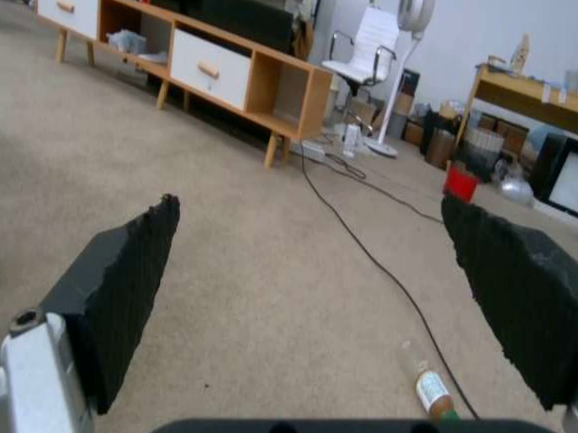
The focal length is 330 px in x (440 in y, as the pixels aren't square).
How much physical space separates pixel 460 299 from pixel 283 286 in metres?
0.61

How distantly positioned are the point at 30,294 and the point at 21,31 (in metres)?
2.43

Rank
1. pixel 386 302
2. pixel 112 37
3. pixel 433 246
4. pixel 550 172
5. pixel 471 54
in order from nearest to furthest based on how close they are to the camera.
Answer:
pixel 386 302, pixel 433 246, pixel 112 37, pixel 550 172, pixel 471 54

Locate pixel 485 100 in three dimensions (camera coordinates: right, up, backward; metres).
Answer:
(1.937, 0.860, -3.148)

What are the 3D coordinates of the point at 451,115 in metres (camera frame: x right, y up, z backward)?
(1.539, 0.721, -3.041)

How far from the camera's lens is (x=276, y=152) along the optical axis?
1712 millimetres

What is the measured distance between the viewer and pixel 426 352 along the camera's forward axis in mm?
749

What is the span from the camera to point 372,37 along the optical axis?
10.107ft

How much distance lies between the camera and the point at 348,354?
66.7cm

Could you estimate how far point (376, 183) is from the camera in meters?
1.82

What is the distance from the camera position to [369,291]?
0.89m

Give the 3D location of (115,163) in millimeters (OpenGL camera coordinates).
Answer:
(-570, 132, -1049)

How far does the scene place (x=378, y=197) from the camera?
1608mm

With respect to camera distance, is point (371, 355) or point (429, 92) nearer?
point (371, 355)

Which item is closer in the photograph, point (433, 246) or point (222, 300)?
point (222, 300)

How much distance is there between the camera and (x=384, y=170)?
212.4 cm

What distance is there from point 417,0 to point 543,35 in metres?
2.05

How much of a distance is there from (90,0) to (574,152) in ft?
11.53

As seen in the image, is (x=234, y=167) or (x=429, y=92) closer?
(x=234, y=167)

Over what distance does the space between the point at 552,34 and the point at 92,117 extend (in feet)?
13.67

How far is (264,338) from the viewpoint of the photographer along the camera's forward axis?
2.092 feet

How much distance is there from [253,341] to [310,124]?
0.97m

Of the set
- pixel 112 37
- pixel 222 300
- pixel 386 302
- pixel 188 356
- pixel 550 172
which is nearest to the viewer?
pixel 188 356
